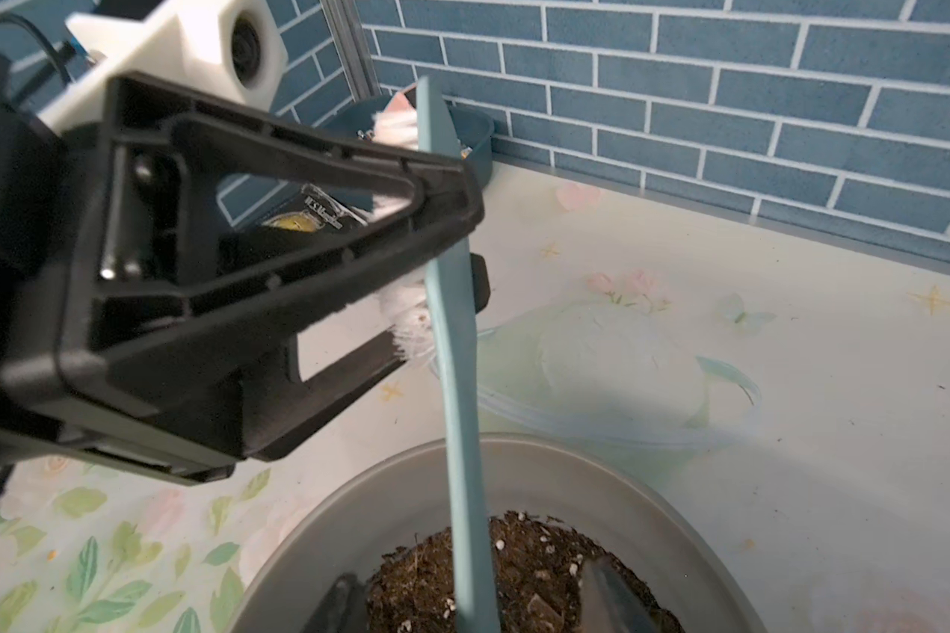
- sideways offset the soil vs gripper
- right by 0.039 meters
